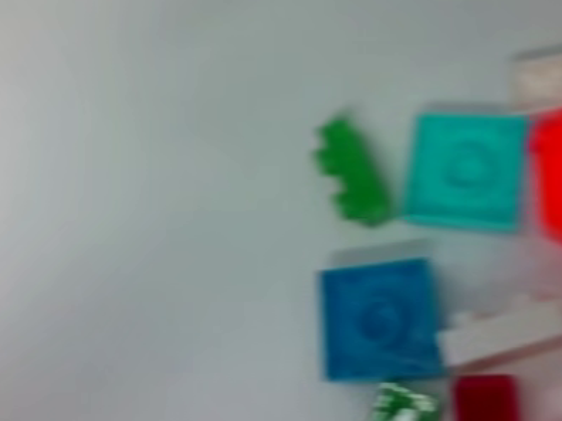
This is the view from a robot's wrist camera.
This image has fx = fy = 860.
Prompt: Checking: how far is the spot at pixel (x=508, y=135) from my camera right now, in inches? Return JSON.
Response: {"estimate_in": 9.3}

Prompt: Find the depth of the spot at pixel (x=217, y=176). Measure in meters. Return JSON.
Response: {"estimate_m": 0.275}

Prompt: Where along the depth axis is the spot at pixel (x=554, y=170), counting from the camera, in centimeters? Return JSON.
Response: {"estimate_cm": 22.7}

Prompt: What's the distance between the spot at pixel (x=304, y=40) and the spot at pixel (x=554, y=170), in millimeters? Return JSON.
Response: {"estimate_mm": 94}

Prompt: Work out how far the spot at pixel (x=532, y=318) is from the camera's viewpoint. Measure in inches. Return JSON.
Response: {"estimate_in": 8.6}

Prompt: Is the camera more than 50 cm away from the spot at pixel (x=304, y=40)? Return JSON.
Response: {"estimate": false}

